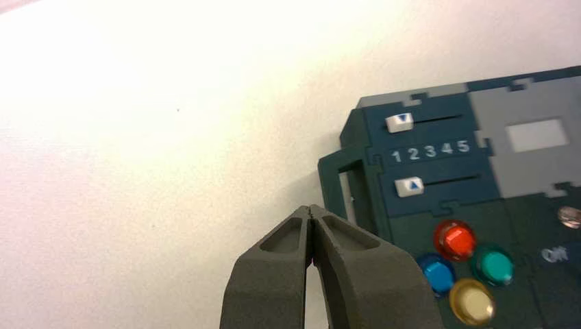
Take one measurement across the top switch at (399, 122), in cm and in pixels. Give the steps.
Physical span ≈ 2.1 cm
Endpoints: (387, 125), (412, 120)
Span in the image = √((412 − 387)² + (125 − 120)²) = 25 px
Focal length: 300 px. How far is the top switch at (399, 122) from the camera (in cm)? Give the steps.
Depth = focal length × physical span ÷ span in the image = 300 × 2.1 ÷ 25 = 25.2 cm
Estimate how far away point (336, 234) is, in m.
0.10
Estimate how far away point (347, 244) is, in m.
0.09
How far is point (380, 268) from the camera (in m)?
0.08
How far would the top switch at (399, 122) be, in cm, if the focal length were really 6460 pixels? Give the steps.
Depth = focal length × physical span ÷ span in the image = 6460 × 2.1 ÷ 25 = 542.6 cm
